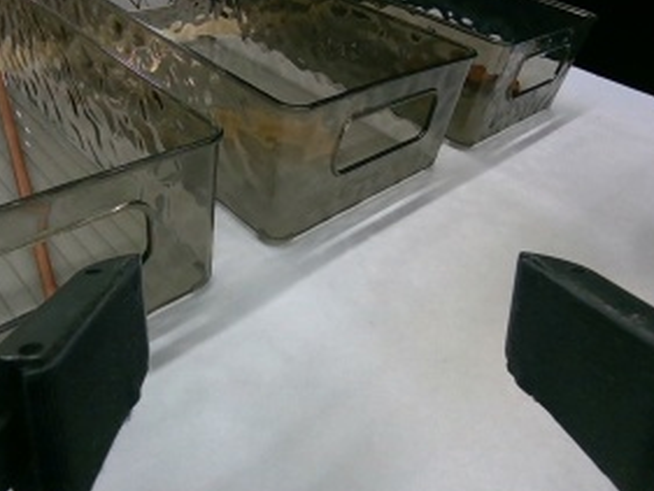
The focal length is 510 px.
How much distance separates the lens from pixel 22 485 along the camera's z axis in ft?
0.205

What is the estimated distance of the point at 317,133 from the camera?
22.3 cm

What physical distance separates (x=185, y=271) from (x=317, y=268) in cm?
6.8

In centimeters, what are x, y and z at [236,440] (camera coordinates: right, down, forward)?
(-3.2, 6.8, 17.3)

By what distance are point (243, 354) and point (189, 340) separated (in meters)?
0.023

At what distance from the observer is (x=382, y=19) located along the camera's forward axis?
0.329m

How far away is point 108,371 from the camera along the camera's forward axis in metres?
0.077

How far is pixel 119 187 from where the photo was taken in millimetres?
156

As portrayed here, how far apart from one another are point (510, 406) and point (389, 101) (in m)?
0.150

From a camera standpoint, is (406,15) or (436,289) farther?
(406,15)

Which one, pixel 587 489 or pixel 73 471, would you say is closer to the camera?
pixel 73 471

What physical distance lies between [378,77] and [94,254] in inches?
8.76

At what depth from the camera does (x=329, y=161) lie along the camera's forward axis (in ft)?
0.801

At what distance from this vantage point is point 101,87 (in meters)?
0.238

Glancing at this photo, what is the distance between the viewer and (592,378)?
8.3cm

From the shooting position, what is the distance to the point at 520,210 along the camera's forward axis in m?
0.319

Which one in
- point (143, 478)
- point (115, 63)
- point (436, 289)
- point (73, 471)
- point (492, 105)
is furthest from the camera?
point (492, 105)

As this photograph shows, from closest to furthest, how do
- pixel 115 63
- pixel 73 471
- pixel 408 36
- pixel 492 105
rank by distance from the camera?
pixel 73 471
pixel 115 63
pixel 408 36
pixel 492 105

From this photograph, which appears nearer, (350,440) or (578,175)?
(350,440)

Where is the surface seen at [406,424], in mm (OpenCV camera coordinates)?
(29, 67, 191)

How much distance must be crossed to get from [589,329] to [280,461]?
121 millimetres

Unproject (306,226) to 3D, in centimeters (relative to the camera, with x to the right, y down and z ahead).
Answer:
(-1.1, -1.0, 26.3)

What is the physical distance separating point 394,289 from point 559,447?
0.304 ft
